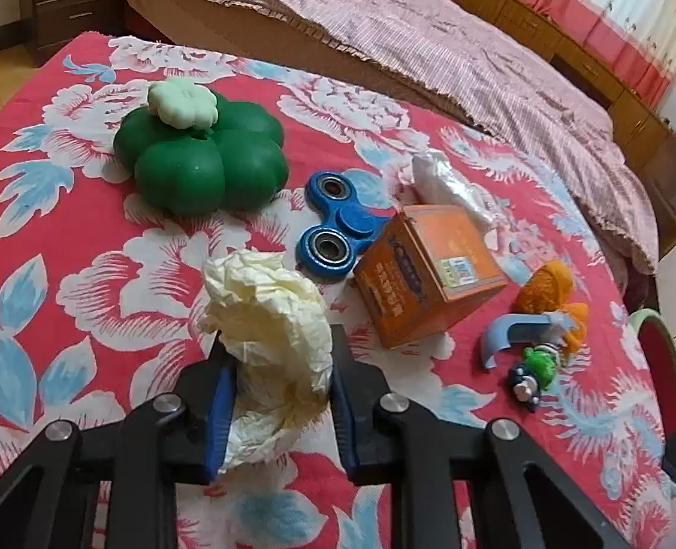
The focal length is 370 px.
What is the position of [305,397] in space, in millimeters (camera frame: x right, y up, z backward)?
(-8, -35, -100)

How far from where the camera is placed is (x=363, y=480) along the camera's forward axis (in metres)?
0.071

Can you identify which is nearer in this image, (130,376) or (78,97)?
(130,376)

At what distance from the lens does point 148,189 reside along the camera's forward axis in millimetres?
149

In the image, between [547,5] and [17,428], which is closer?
[17,428]

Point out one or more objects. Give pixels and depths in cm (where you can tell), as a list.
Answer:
- pink cover (380, 5)
- pale lid (184, 103): 15.0 cm
- orange crumpled wrapper (551, 292): 20.6 cm
- crumpled cream paper ball (272, 322): 9.5 cm
- blue fidget spinner (344, 220): 19.0 cm
- orange carton (429, 274): 13.5 cm

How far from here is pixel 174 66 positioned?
23.7 cm

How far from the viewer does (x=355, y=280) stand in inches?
7.07

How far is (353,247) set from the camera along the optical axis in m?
0.185

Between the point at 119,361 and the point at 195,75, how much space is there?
0.738 ft

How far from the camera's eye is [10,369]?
3.74 inches

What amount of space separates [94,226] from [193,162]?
56 mm

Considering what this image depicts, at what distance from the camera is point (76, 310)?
0.393 ft

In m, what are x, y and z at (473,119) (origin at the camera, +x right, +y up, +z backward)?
(0.275, 0.293, -0.642)

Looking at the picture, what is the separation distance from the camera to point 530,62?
4.231ft

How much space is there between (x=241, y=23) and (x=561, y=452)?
102.7cm

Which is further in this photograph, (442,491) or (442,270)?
(442,270)

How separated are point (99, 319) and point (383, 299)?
4.72 inches
